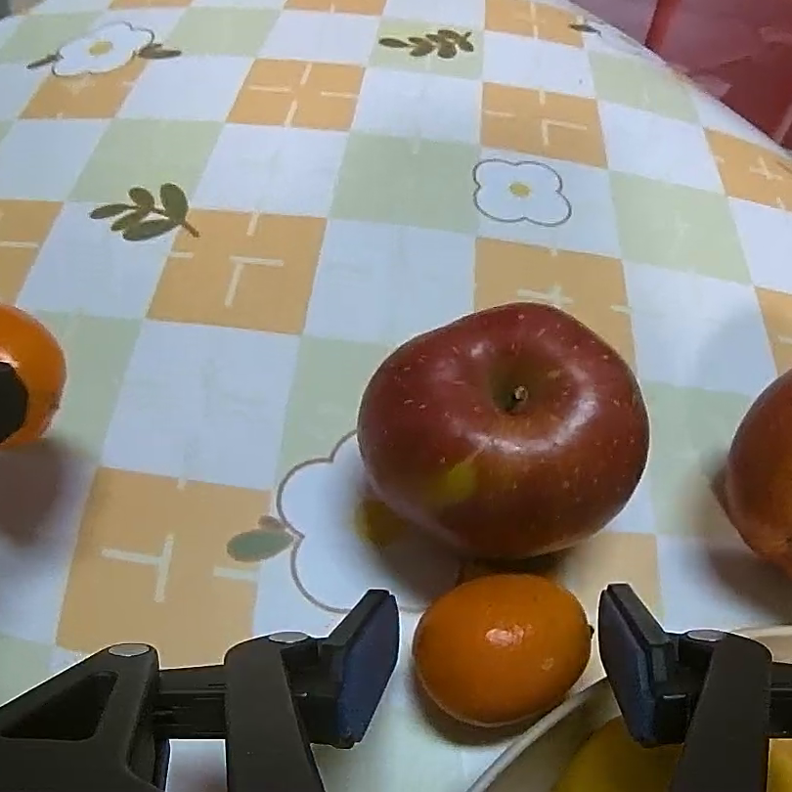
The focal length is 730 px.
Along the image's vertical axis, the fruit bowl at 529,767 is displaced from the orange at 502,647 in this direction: down.
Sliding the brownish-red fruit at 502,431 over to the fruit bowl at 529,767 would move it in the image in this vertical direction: down.
